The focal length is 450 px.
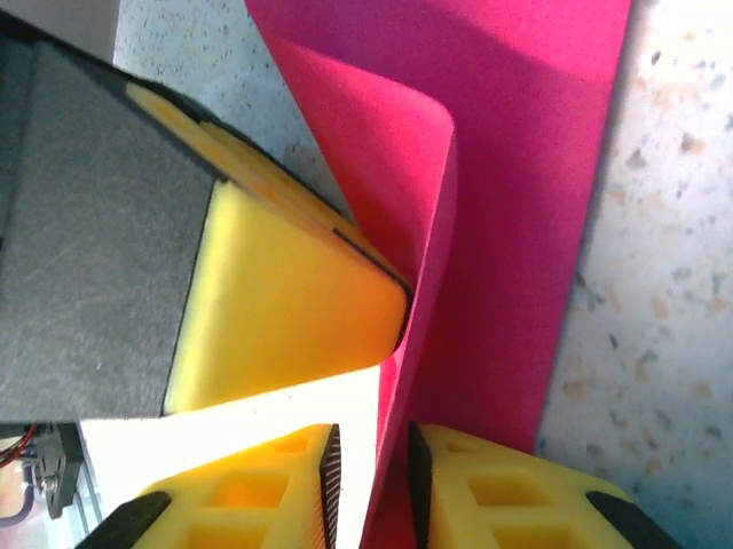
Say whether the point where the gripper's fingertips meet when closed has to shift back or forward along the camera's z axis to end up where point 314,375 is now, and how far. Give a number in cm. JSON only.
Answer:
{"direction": "back", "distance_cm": 2.0}

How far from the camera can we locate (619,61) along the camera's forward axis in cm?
7.4

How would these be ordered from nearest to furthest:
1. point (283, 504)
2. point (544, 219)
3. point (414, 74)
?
point (283, 504)
point (544, 219)
point (414, 74)

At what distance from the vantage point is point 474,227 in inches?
3.58

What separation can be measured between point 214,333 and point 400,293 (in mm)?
34

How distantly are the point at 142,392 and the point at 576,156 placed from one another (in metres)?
0.079

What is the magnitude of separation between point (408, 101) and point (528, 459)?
0.251 ft

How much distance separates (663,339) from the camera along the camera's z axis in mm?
69

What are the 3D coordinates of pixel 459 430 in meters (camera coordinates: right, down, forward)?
(0.019, 0.031, 0.092)

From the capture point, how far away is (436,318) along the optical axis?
0.096 meters

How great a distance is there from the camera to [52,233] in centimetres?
6.3

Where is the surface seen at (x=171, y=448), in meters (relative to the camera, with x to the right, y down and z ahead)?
(-0.088, 0.076, 0.199)

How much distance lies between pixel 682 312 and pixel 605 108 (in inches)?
1.39

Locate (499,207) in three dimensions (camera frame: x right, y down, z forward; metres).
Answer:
(0.026, -0.014, 0.087)

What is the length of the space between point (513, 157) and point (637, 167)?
2.1 centimetres

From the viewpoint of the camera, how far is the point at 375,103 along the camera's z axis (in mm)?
107

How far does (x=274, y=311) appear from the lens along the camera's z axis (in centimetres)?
6.5

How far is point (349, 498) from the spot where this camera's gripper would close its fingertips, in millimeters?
34

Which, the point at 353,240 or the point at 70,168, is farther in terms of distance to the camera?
the point at 353,240

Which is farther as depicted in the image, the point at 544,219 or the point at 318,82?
the point at 318,82

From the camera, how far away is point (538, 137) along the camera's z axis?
8.2 centimetres

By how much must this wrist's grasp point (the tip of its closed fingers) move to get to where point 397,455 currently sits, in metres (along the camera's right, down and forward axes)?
(0.005, 0.003, 0.001)

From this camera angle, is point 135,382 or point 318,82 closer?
point 135,382

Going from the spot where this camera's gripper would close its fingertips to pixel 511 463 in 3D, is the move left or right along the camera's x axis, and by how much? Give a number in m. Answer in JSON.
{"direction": "right", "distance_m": 0.021}

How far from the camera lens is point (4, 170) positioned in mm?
64

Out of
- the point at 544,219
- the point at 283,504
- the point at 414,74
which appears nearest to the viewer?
the point at 283,504

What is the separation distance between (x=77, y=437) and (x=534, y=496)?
13.47 inches
